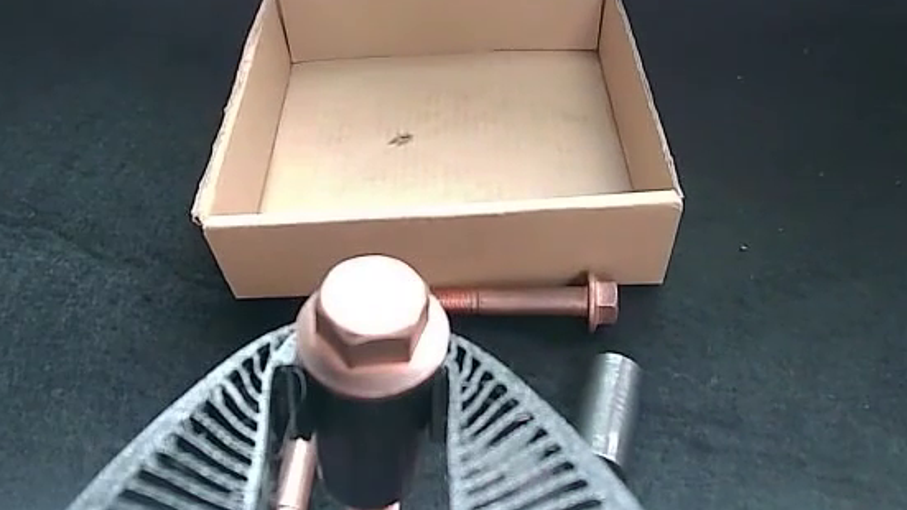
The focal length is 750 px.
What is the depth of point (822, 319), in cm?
24.9
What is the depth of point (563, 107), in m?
0.326
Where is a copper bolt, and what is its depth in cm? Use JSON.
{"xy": [371, 315], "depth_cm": 11.0}
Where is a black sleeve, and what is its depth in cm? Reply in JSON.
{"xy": [359, 456], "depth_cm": 12.3}
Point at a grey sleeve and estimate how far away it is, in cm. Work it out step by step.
Location: (613, 403)
Opposite edges: (581, 403), (635, 415)
Size in the image = √((635 - 581)² + (415 - 403)²) = 55 px
Physical size ≈ 1.6 cm
Depth = focal length · physical size / size in the image = 750 · 1.6 / 55 = 21.8 cm
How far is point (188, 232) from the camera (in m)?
0.301
